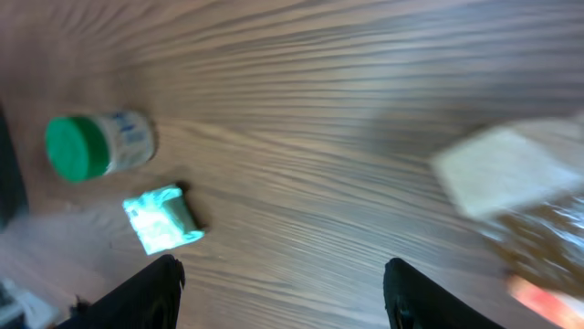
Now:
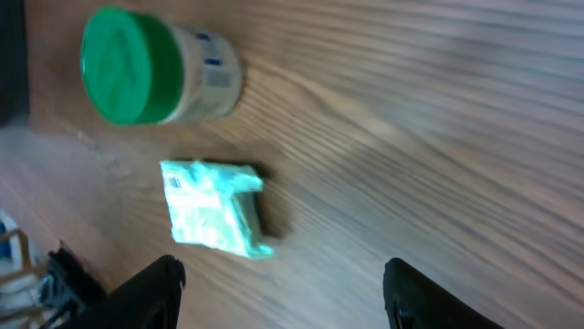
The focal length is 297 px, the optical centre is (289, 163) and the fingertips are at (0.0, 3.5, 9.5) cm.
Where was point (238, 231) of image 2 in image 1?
[174, 226]
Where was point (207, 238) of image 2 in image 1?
[165, 243]
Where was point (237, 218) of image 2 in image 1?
[170, 217]
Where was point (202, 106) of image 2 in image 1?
[128, 156]
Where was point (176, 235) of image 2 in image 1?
[147, 250]
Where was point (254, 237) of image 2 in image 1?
[187, 227]
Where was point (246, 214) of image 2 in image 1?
[177, 213]
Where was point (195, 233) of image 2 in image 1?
[157, 242]
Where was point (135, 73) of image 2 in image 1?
[78, 151]
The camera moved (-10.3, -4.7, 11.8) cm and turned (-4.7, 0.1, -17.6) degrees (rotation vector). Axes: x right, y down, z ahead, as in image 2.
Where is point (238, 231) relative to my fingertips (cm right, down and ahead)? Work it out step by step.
Match in image 1: (174, 226)
Lens distortion: small
With the camera's turn undone = (174, 226) rotated by (4.7, -0.1, 17.6) degrees = (165, 164)
Disparity in x = 165 - 238 = -73 px
Pixels from centre = 165 - 289 = -124 px
Depth = (focal length × move right - pixels from centre × move ahead) / disparity = (297 × (-10.3) - (-124) × 11.8) / (-73) = (-3059.1 - (-1463.2)) / (-73) = -1595.9 / (-73) = 21.9 cm
Right of the camera = (x - centre x) × depth / focal length = (238 - 289) × 21.9 / 297 = -3.8 cm
Down from the camera = (y - centre y) × depth / focal length = (231 - 163) × 21.9 / 297 = 5.0 cm
From the fingertips = (right, down, depth) - fingertips = (-3.8, 5.0, 21.9) - (0.0, 3.5, 9.5) = (-3.8, 1.5, 12.4) cm
If I closed now, would that point be between the fingertips? no
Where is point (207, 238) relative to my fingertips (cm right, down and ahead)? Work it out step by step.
Match in image 1: (165, 243)
Lens distortion: small
With the camera's turn undone = (165, 243) rotated by (4.7, -0.1, 17.6) degrees = (152, 177)
Disparity in y = 177 - 238 = -61 px
Pixels from centre = 177 - 163 = 14 px
Depth = (focal length × move down - pixels from centre × move ahead) / disparity = (297 × (-4.7) - 14 × 11.8) / (-61) = (-1395.9 - 165.2) / (-61) = -1561.1 / (-61) = 25.6 cm
Right of the camera = (x - centre x) × depth / focal length = (207 - 289) × 25.6 / 297 = -7.1 cm
Down from the camera = (y - centre y) × depth / focal length = (238 - 163) × 25.6 / 297 = 6.5 cm
From the fingertips = (right, down, depth) - fingertips = (-7.1, 6.5, 25.6) - (0.0, 3.5, 9.5) = (-7.1, 3.0, 16.1) cm
If I closed now, would that point be between the fingertips? no
